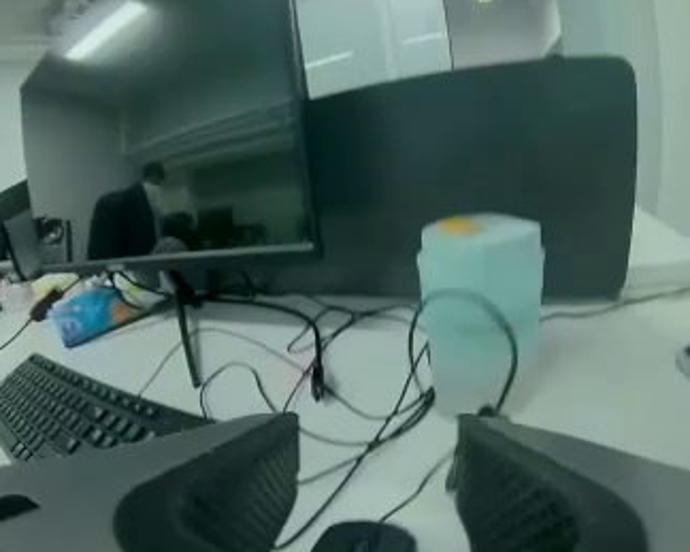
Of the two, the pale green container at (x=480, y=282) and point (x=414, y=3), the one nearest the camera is the pale green container at (x=480, y=282).
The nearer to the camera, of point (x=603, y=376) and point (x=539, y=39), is point (x=603, y=376).
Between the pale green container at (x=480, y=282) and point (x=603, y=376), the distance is 0.166 m.
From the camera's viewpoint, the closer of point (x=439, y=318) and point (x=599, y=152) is point (x=439, y=318).
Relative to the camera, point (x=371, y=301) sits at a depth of 0.405 m.
